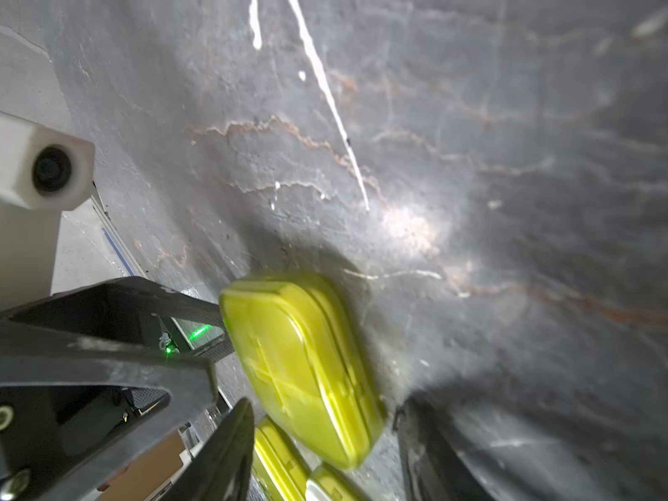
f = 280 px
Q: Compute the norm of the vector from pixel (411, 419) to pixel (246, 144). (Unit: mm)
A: 106
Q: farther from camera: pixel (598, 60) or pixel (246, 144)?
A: pixel (246, 144)
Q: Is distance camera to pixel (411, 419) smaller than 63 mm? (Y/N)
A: N
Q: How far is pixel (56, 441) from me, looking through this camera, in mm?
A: 101
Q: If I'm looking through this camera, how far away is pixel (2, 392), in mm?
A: 86
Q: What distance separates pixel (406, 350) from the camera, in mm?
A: 89
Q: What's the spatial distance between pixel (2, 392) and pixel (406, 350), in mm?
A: 127
